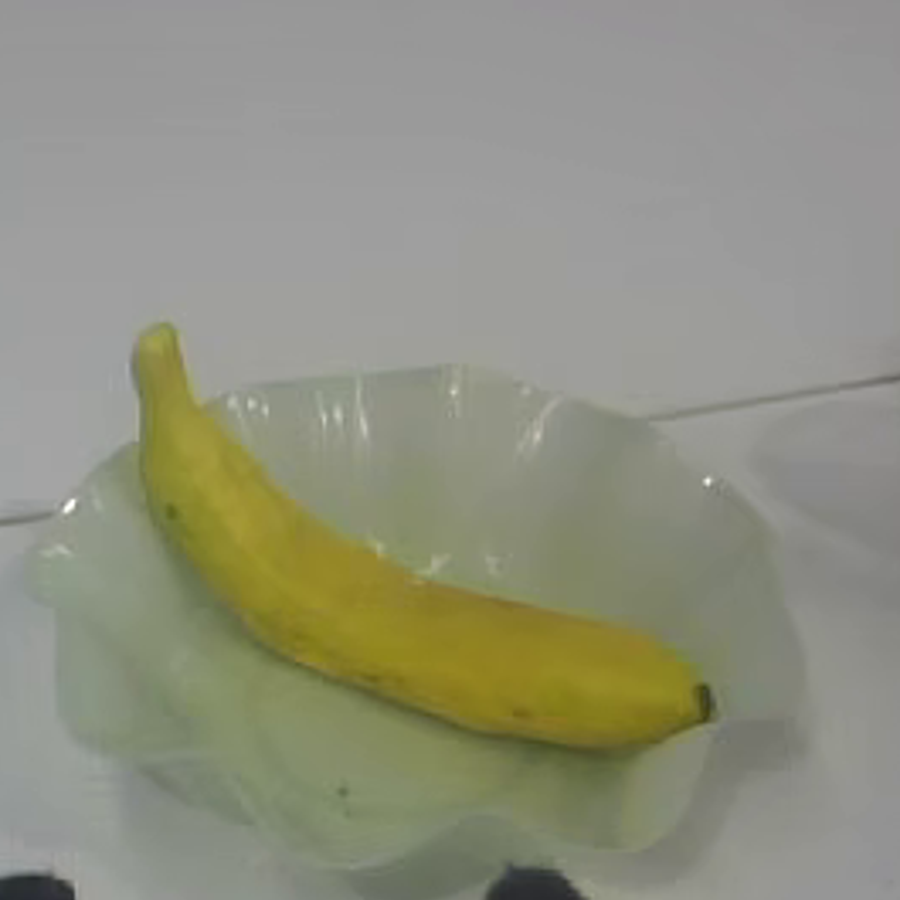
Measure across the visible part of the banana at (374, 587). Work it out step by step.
Physical span ≈ 17.4 cm
Endpoints: (140, 436), (623, 747)
Span in the image = sqrt((623 - 140)^2 + (747 - 436)^2) = 574 px
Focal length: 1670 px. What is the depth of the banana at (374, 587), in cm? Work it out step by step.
Distance = focal length * physical span / span in the image = 1670 * 17.4 / 574 = 50.6 cm
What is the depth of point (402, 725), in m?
0.504
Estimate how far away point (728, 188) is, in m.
0.780
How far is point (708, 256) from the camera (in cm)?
73.0
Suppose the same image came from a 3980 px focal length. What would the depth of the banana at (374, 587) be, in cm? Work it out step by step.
Distance = focal length * physical span / span in the image = 3980 * 17.4 / 574 = 120.6 cm
